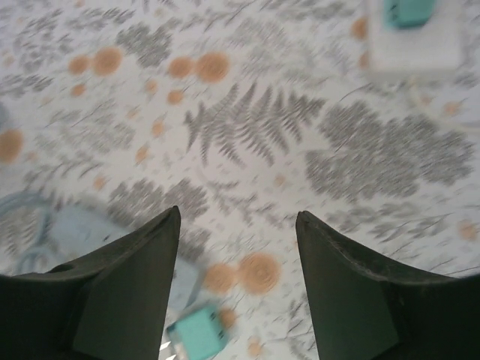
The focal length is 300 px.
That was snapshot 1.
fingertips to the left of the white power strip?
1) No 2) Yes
2) Yes
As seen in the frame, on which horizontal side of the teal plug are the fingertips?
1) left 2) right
1) left
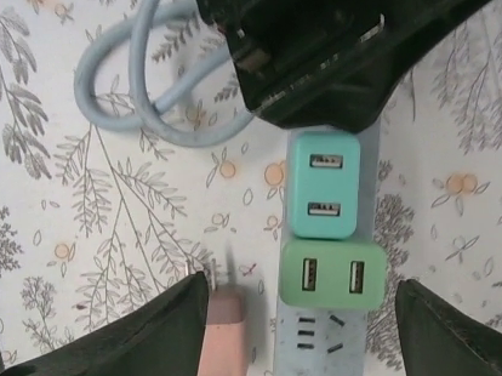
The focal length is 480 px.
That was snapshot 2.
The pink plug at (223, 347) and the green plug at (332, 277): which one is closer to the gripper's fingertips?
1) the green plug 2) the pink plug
1) the green plug
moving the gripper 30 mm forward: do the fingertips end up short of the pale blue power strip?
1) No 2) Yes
1) No
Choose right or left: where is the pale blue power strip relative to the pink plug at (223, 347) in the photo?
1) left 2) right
2) right
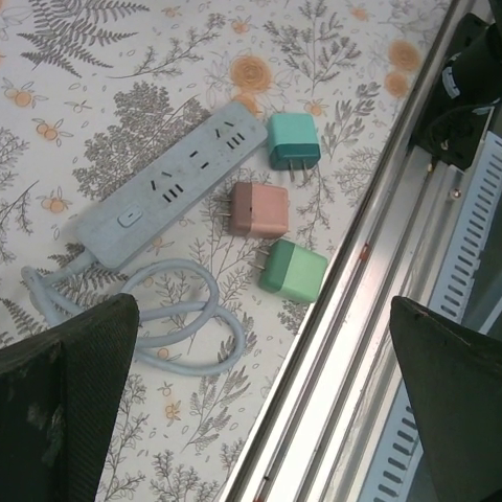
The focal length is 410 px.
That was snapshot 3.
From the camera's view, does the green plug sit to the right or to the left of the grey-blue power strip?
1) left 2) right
2) right
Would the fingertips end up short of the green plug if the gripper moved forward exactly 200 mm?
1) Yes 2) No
2) No
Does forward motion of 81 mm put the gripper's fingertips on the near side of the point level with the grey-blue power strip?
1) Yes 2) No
1) Yes
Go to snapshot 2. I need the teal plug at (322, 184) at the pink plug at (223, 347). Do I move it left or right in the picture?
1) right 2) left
2) left
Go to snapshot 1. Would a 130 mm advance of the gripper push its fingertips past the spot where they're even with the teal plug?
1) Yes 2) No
2) No
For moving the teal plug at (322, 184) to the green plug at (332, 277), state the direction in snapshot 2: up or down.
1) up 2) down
2) down
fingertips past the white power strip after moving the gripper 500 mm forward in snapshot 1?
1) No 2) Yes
2) Yes
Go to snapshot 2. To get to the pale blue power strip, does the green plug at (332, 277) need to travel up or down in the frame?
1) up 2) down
2) down
